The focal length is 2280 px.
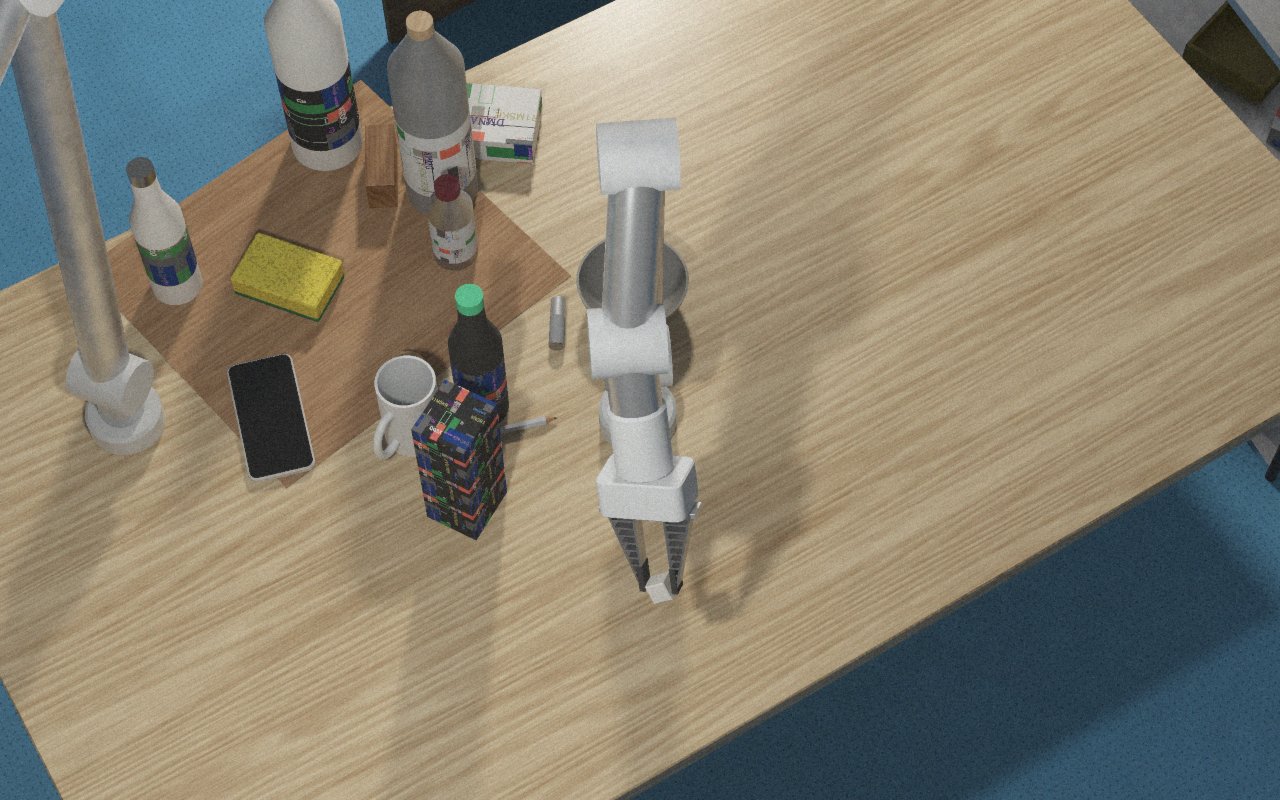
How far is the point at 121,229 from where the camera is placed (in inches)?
144.99

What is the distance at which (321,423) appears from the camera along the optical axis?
8.563ft

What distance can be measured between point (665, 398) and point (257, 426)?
1.533 feet

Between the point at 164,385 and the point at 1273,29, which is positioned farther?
the point at 1273,29

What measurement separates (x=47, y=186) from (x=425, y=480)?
512 millimetres

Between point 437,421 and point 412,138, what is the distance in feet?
1.350

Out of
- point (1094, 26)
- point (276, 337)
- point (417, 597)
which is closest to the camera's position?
point (417, 597)

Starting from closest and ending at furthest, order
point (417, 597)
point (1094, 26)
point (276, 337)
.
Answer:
point (417, 597) → point (276, 337) → point (1094, 26)

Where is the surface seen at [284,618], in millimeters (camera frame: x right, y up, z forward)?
(-388, -239, 2486)

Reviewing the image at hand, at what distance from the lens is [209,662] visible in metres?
2.459

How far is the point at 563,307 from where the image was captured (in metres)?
2.672

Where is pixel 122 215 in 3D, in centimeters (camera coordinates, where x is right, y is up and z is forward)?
(-84.1, 30.0, 369.7)

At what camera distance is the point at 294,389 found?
103.30 inches

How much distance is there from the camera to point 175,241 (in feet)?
8.518

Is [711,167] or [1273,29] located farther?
[1273,29]

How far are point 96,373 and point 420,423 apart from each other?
1.243 ft

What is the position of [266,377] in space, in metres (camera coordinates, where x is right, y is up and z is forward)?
(-0.432, 0.026, 2.632)

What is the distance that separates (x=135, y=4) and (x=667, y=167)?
211.2 centimetres

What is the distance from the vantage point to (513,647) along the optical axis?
246.6 centimetres

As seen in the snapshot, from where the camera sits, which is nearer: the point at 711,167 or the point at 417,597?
the point at 417,597

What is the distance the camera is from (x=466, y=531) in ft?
8.284

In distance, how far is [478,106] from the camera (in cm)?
279.5

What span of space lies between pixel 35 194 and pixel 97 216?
148.4cm
